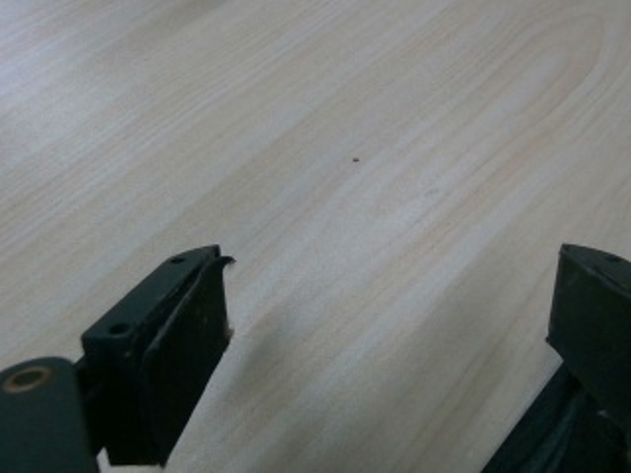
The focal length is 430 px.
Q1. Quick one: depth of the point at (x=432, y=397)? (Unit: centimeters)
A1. 10.6 cm

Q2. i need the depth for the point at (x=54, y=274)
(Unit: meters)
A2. 0.133 m

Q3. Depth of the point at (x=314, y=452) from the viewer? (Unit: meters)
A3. 0.104 m

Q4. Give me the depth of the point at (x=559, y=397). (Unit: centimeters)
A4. 10.3 cm

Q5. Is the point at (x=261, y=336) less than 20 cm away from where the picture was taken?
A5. yes

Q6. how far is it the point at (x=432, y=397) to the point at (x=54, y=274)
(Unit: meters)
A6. 0.113 m

